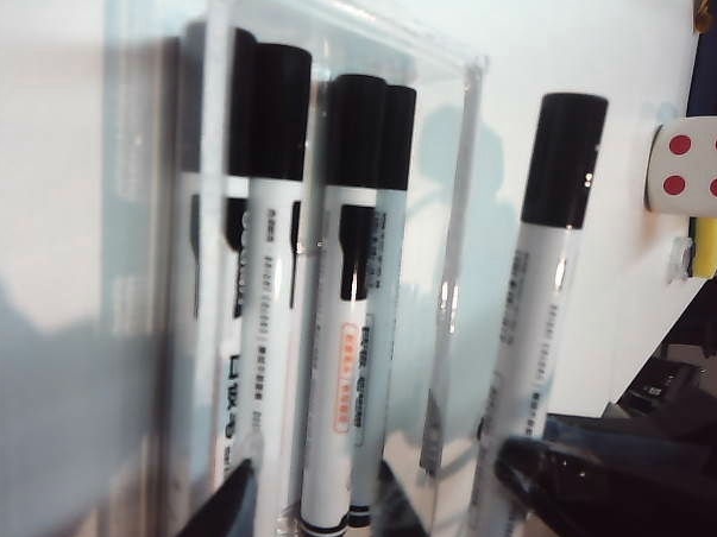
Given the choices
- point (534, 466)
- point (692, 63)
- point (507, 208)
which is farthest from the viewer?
point (692, 63)

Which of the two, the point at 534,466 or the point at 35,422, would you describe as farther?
the point at 534,466

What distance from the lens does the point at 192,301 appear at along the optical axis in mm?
123

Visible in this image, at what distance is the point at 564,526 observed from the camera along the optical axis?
13.5 centimetres

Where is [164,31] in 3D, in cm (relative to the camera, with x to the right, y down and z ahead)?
(-4.2, -5.2, 11.9)

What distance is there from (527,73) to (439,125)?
8.1 cm

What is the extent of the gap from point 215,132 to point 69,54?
1.19 inches

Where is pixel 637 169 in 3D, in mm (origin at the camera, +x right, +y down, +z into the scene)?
(230, -82, 444)

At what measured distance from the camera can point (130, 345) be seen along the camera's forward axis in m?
0.125

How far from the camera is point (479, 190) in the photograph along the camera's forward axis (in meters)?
0.242

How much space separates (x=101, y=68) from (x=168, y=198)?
30 millimetres

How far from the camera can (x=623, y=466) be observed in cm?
13.5

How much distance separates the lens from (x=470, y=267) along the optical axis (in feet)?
0.812

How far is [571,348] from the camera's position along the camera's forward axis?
15.10 inches

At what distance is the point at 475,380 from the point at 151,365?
18.0 centimetres

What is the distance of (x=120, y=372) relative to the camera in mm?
124

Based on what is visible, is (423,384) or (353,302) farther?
(423,384)

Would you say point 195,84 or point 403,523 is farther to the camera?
point 195,84

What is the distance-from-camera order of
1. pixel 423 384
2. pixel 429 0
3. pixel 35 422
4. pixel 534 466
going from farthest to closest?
1. pixel 423 384
2. pixel 429 0
3. pixel 534 466
4. pixel 35 422

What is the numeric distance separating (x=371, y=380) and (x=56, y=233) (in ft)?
0.325

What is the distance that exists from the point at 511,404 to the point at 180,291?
8.8cm

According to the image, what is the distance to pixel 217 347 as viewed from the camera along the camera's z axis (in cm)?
12.4

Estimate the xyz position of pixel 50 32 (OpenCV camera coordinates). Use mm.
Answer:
(-58, -44, 102)
